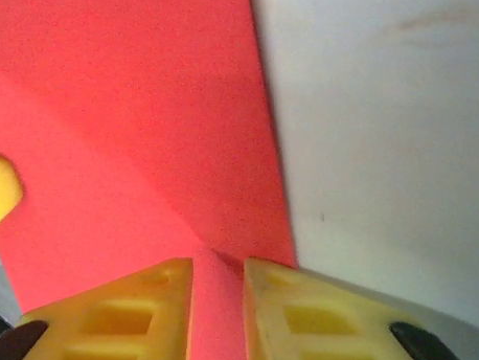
Is the red paper sheet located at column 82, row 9 less than 4.3 centimeters from the gripper's fingertips?
(A) No (B) Yes
=> A
